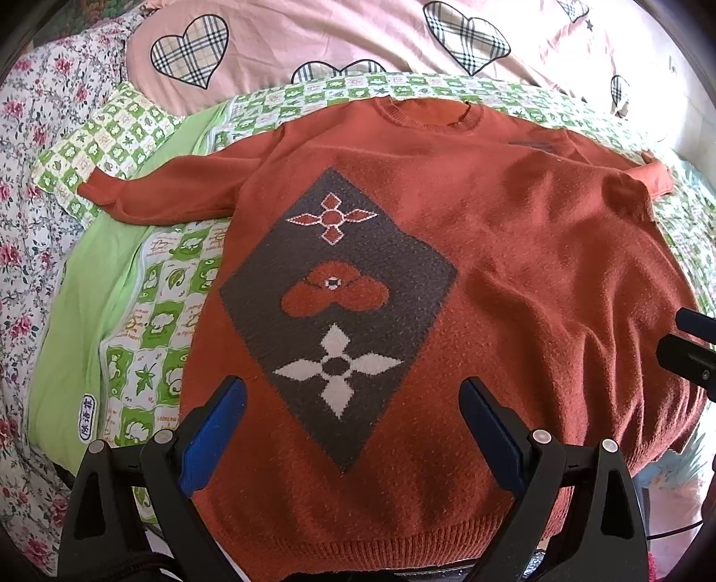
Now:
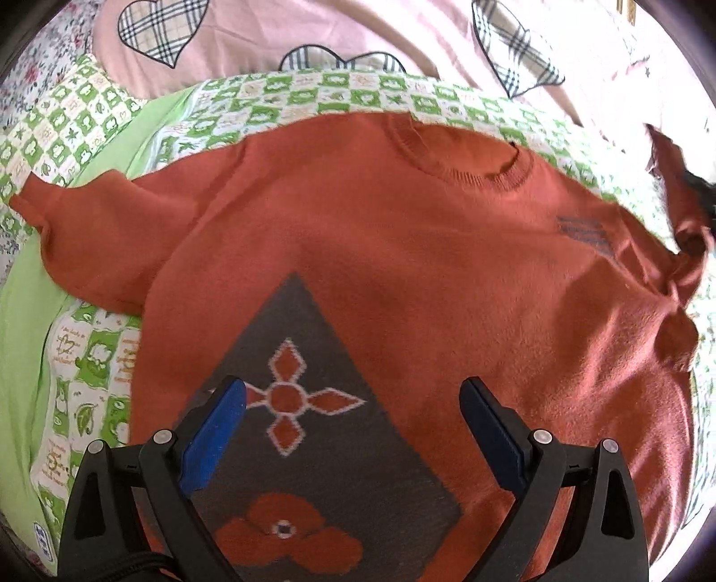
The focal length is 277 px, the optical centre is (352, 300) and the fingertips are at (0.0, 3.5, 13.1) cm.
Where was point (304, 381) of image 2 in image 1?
[342, 208]
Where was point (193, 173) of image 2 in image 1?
[250, 147]
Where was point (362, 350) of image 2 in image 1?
[375, 194]
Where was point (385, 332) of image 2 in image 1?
[388, 187]
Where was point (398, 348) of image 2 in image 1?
[397, 194]
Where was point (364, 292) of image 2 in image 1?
[372, 170]
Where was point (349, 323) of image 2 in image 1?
[366, 183]
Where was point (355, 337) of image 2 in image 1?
[370, 189]
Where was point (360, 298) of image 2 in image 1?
[370, 173]
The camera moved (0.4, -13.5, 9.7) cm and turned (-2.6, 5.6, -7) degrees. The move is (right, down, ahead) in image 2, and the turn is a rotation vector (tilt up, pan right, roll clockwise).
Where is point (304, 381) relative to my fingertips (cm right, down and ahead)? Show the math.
In image 1: (342, 208)
Lens distortion: small
Without the rotation = (342, 208) rotated by (2.6, -5.6, 7) degrees = (327, 191)
Parallax in y = 191 − 381 = -190 px
Pixels from centre = 191 − 300 = -109 px
Depth = (focal length × move down − pixels from centre × move ahead) ÷ parallax = (277 × (-13.5) − (-109) × 9.7) ÷ (-190) = (-3739.5 − (-1057.3)) ÷ (-190) = -2682.2 ÷ (-190) = 14.1 cm
Right of the camera ≈ -2.5 cm
Down from the camera ≈ 4.3 cm
From the fingertips = (right, down, depth) − fingertips = (-2.5, 4.3, 14.1) − (0.0, 3.5, 13.1) = (-2.5, 0.8, 1.0) cm
If I closed now, would that point be between the fingertips? maybe
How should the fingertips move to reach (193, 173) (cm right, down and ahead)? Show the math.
In image 1: (250, 147)
Lens distortion: too large to triangulate
Depth by eye ≈ 23.0 cm
Right of the camera ≈ -16.4 cm
Down from the camera ≈ -13.2 cm
From the fingertips = (right, down, depth) − fingertips = (-16.4, -13.2, 23.0) − (0.0, 3.5, 13.1) = (-16.4, -16.7, 9.9) cm
If I closed now, would that point be between the fingertips? no
